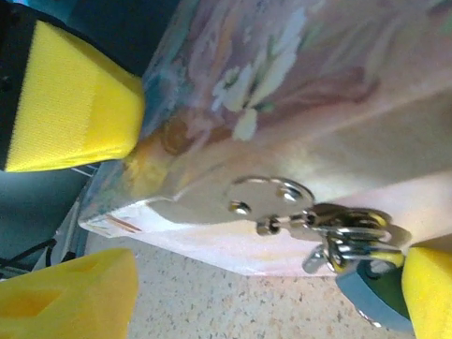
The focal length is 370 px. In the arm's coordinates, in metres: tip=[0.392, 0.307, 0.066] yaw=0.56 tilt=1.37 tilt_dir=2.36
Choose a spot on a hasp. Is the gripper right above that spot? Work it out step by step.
Hasp: pixel (267, 197)
Spot straight below the gripper: (395, 318)
Error right in the image ~ 0.021 m (as if seen from straight overhead; perspective puts the point's pixel left of the landing spot)
Error up in the image ~ 0.000 m
Image right, in the arm's axes = (cos(yaw), sin(yaw)) = (cos(0.56), sin(0.56)) = (0.847, 0.531)
Image up, in the arm's axes = (-sin(yaw), cos(yaw)) = (-0.531, 0.847)
Move = error right * image right + error up * image up = 0.021 * (0.847, 0.531) + 0.000 * (-0.531, 0.847) = (0.018, 0.011) m
Goal = tip + move = (0.392, 0.307) + (0.018, 0.011) = (0.410, 0.318) m
Length of the move = sqrt(0.018**2 + 0.011**2) = 0.021 m
Lined up (within 0.02 m)? 0.021 >= 0.02, so no
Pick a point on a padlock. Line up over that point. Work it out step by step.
Padlock: pixel (370, 303)
Spot straight below the gripper: (395, 318)
Error right in the image ~ 0.012 m (as if seen from straight overhead; perspective puts the point's pixel left of the landing spot)
Error up in the image ~ -0.007 m (as if seen from straight overhead; perspective puts the point's pixel above the landing spot)
Image right, in the arm's axes = (cos(yaw), sin(yaw)) = (cos(0.56), sin(0.56)) = (0.847, 0.531)
Image up, in the arm's axes = (-sin(yaw), cos(yaw)) = (-0.531, 0.847)
Move = error right * image right + error up * image up = 0.012 * (0.847, 0.531) + (-0.007) * (-0.531, 0.847) = (0.014, 0.000) m
Goal = tip + move = (0.392, 0.307) + (0.014, 0.000) = (0.406, 0.307) m
Length of the move = sqrt(0.014**2 + 0.000**2) = 0.014 m
Lined up to begin with (within 0.02 m)? 0.014 < 0.02, so yes
